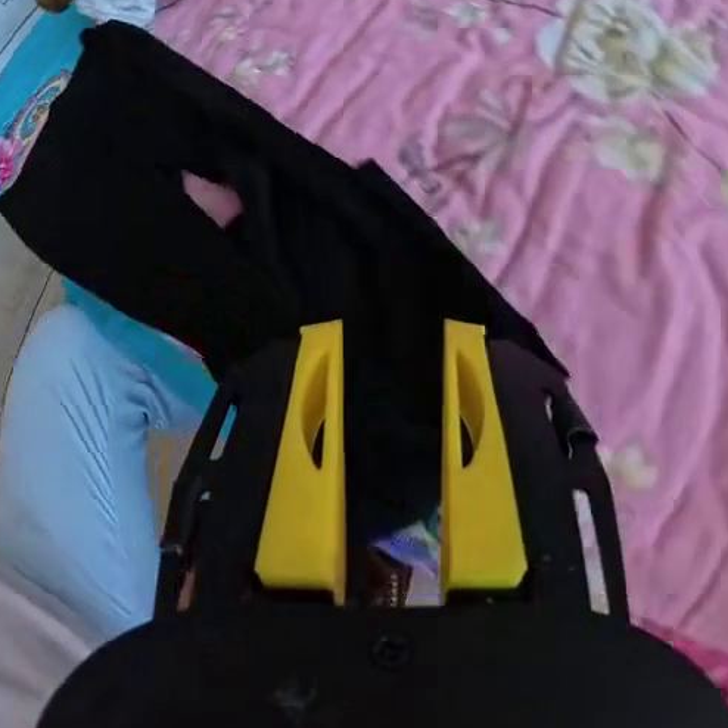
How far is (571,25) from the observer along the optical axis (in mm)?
280

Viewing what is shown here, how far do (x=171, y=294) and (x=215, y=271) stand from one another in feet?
0.183

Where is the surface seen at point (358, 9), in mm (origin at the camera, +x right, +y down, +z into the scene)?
(-12, -389, 350)

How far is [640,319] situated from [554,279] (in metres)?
0.066

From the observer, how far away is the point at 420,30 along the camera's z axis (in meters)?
0.327

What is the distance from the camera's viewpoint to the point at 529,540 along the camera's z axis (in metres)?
0.063

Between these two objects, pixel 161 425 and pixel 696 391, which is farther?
pixel 161 425

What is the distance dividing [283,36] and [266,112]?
0.129m

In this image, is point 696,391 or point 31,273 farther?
point 31,273

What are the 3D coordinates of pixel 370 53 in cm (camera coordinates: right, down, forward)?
(0.3, -30.7, 33.8)

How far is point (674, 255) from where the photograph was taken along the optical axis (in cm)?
23.0

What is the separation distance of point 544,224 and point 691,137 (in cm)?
15.6

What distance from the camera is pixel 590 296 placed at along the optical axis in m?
0.251

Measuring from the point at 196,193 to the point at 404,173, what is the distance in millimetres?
210

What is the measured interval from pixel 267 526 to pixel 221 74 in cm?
49.8

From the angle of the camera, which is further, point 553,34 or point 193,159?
point 193,159

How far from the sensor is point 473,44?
1.014 ft

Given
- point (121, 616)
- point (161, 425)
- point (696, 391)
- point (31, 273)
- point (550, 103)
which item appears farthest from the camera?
point (31, 273)

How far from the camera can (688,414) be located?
0.719ft

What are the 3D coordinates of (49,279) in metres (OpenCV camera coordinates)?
(-1.219, -0.296, 1.304)

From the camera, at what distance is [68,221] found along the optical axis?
0.429 meters

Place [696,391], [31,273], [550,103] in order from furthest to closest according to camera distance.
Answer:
1. [31,273]
2. [550,103]
3. [696,391]

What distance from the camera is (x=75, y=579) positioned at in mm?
320
